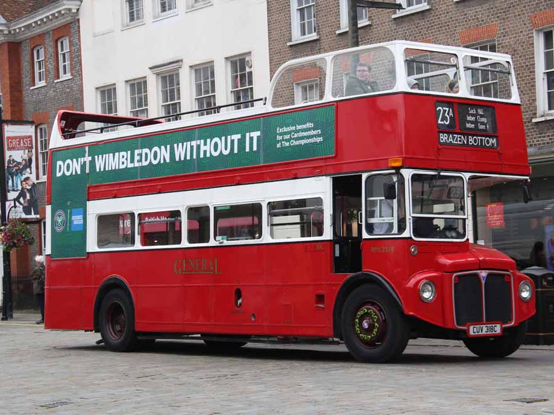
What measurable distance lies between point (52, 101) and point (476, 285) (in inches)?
1166

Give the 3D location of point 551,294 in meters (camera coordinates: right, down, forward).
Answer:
(4.04, 1.29, 15.68)

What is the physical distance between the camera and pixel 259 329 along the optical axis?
1515cm

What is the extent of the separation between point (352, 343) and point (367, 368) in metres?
0.80

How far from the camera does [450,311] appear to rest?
513 inches

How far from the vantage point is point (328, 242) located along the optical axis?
1414 centimetres

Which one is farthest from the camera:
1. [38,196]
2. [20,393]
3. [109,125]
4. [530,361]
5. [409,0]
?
[38,196]

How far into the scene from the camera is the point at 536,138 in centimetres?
2277

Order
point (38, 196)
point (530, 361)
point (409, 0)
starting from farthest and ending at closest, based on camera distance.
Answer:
point (38, 196) > point (409, 0) > point (530, 361)

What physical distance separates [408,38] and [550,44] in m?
4.04

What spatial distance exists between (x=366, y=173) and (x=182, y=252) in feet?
13.5

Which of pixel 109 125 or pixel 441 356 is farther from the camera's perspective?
pixel 109 125

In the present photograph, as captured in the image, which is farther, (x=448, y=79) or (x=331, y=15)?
(x=331, y=15)

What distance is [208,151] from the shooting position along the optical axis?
16.3 m

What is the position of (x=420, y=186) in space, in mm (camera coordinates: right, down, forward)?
(1818, -260, 13450)

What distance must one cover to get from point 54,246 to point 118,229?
6.09 feet

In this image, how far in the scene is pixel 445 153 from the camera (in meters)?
13.7

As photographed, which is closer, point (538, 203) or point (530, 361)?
point (530, 361)

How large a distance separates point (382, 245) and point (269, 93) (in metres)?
3.11

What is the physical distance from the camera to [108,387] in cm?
1199

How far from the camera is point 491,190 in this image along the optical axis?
932 inches

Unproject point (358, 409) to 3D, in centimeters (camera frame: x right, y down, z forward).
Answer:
(71, 174, 920)

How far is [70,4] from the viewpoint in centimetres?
3818
